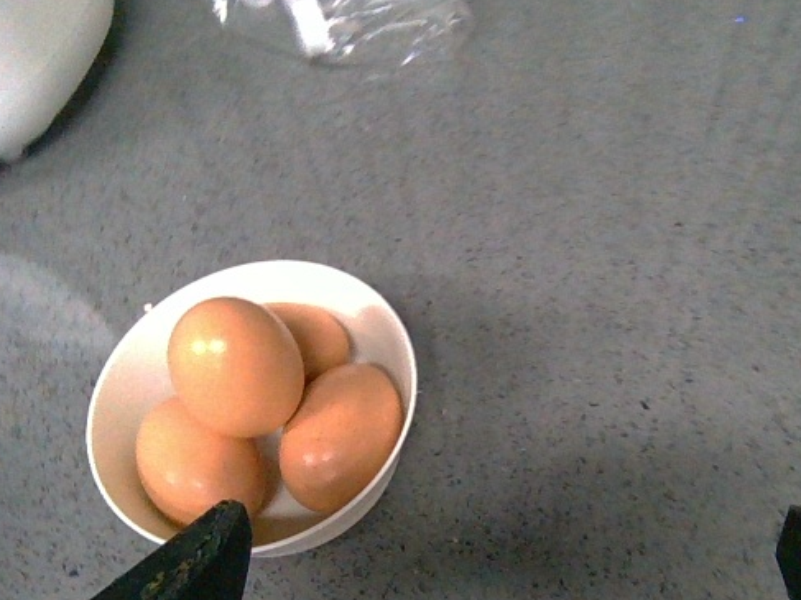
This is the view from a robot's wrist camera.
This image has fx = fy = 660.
- Give the horizontal offset in the image from the fingertips to the bowl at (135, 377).
- left: 12.7 centimetres
- Work out how far the bowl is from the camera's viewpoint.
- 24.8 centimetres
